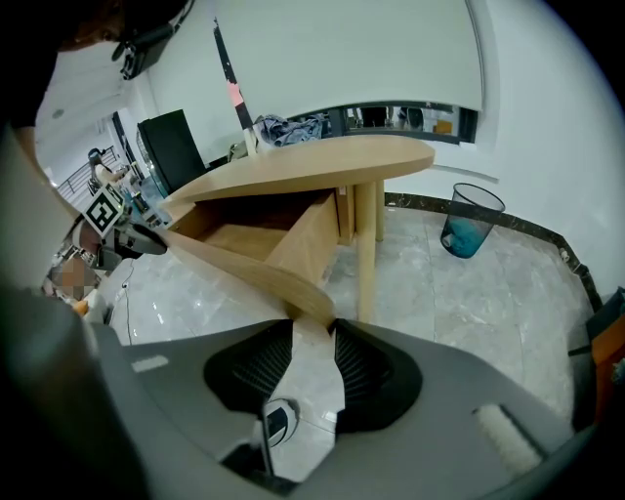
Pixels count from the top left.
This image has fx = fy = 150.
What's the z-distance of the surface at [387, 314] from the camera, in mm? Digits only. 423
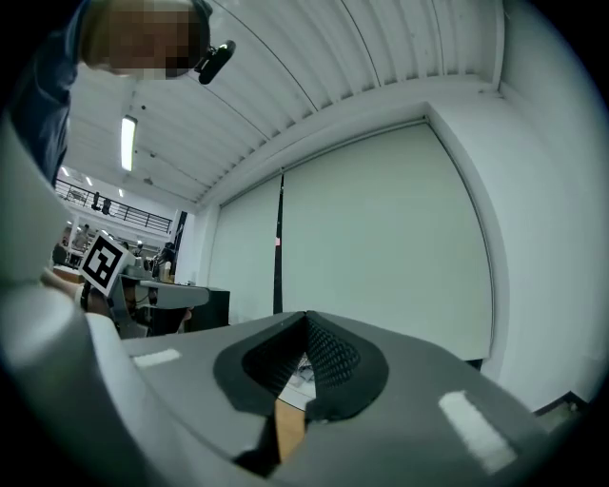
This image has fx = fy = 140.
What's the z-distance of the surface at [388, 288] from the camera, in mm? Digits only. 851
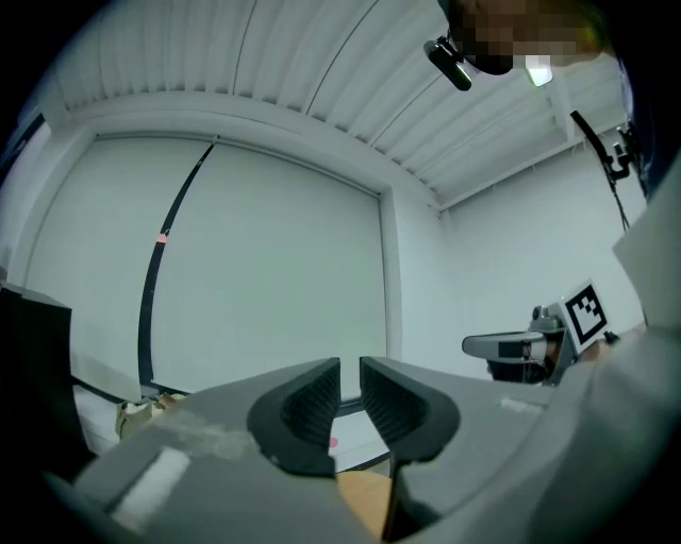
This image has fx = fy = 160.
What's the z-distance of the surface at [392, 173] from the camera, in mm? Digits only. 1474
